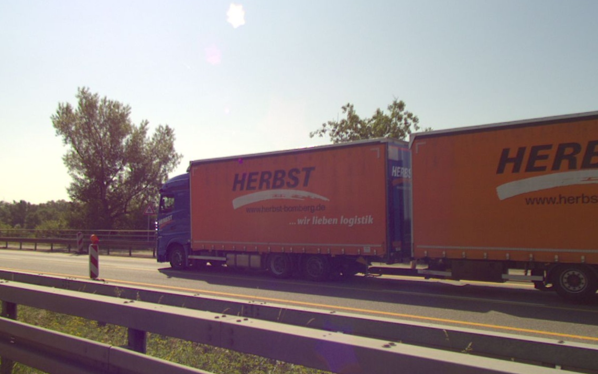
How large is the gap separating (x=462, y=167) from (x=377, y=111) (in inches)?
562

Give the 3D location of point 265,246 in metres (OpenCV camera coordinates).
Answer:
(-1.10, 1.87, 16.87)

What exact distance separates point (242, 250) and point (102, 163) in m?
25.7

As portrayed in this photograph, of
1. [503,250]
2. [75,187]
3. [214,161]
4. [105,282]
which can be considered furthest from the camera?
[75,187]

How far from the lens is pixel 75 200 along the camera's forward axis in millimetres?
38038

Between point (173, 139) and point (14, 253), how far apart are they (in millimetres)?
14715

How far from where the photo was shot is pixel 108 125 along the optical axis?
3919cm

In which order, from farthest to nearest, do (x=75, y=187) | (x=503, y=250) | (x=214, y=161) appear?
1. (x=75, y=187)
2. (x=214, y=161)
3. (x=503, y=250)

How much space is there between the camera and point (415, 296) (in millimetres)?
13415

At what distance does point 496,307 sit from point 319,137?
57.6ft

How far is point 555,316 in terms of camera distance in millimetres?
10781

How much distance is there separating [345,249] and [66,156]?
1337 inches

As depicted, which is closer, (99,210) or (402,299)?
(402,299)

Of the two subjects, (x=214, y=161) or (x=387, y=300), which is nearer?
(x=387, y=300)

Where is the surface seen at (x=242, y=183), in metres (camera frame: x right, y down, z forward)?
(-1.91, -0.10, 17.47)

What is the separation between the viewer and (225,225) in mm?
17881

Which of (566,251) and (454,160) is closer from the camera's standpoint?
(566,251)

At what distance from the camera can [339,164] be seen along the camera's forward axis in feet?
50.4

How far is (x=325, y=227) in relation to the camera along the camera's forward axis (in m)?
15.6

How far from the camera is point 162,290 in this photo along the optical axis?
14796mm

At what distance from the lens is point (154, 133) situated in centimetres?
4230

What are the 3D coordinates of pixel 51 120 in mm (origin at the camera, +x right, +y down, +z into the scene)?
(-19463, -5133, 39809)

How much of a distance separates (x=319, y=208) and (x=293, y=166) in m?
1.60
